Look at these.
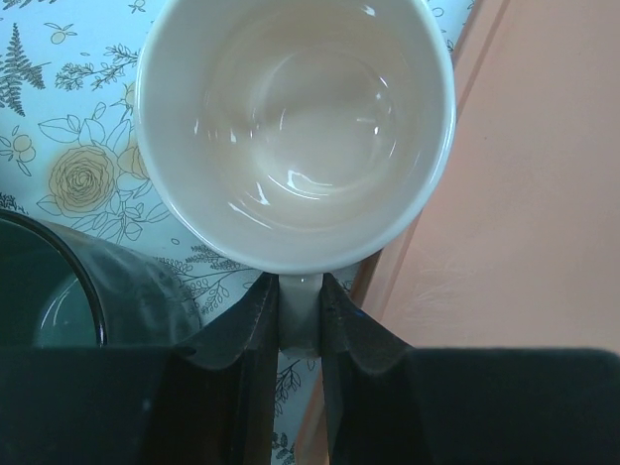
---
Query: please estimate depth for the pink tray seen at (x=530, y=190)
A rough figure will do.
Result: 17 cm.
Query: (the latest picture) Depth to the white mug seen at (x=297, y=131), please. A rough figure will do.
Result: 15 cm.
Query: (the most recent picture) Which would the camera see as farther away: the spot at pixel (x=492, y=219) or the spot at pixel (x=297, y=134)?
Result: The spot at pixel (x=492, y=219).
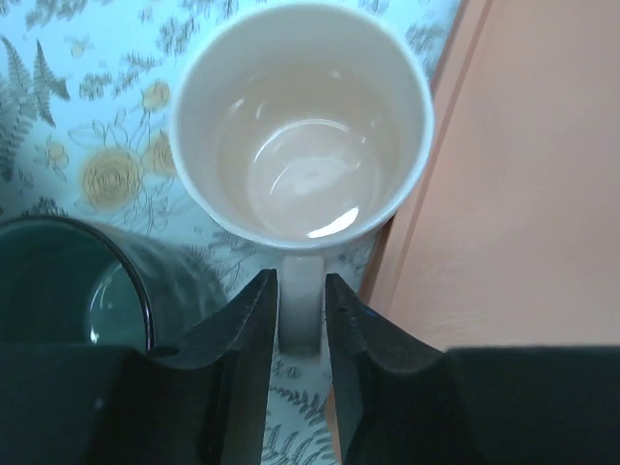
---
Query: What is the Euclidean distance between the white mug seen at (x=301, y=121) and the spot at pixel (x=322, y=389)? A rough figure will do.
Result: 13 cm.
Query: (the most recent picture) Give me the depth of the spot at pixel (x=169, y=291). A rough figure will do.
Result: 14 cm.
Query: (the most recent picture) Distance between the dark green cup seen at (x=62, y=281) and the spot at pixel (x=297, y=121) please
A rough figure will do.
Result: 12 cm.
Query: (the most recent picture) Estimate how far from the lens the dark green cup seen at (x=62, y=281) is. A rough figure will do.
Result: 16 cm.
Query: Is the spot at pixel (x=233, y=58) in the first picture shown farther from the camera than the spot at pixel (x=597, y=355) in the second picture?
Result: Yep.
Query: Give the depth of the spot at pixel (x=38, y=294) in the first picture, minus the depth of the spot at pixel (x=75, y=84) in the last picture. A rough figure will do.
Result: -8 cm.
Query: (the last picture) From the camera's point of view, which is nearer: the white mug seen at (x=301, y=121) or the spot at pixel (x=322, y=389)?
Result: The white mug seen at (x=301, y=121).
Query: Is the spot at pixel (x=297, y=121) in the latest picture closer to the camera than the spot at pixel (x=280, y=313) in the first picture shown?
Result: Nope.
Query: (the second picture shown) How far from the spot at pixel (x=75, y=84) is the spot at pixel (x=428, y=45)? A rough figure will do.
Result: 22 cm.
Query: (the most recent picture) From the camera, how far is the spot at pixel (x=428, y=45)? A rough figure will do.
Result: 22 cm.
